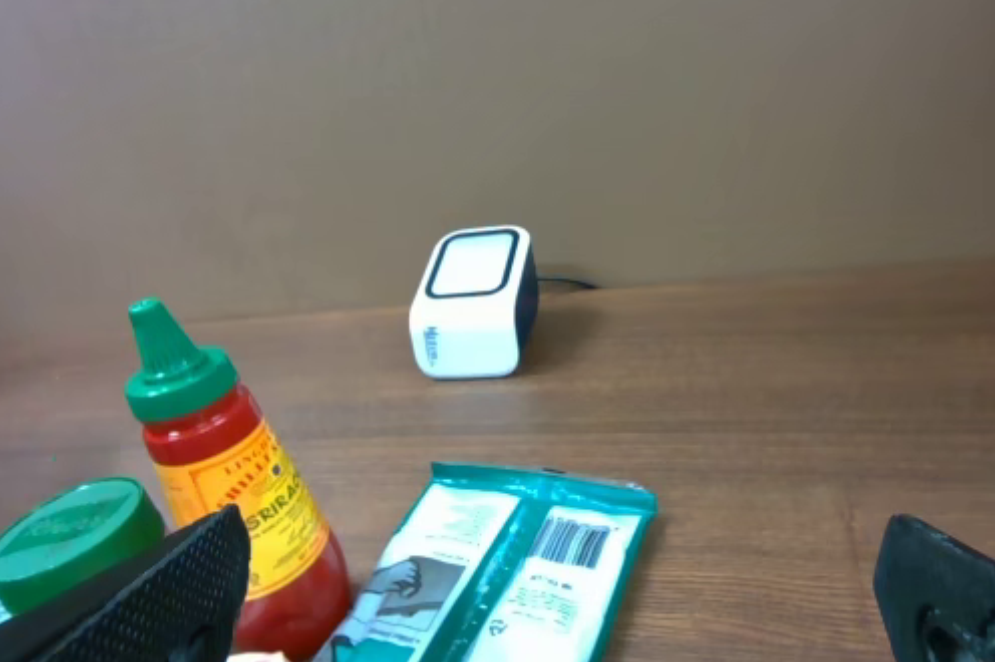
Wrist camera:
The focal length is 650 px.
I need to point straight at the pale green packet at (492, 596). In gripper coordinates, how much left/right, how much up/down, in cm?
Aligning the claw with the pale green packet at (492, 596) in the gripper frame takes 3 centimeters to the left and 17 centimeters down.
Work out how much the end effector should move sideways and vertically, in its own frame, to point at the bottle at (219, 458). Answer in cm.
To line the gripper up with the bottle at (219, 458) in its own frame, it should move 14 centimeters to the left and 9 centimeters down.
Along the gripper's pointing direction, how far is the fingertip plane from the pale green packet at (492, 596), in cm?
The forward distance from the fingertips along the tool axis to the pale green packet at (492, 596) is 14 centimeters.
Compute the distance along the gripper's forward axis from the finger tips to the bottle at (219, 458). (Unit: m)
Along where the gripper points, the separation between its tips and the bottle at (219, 458) is 0.14 meters.
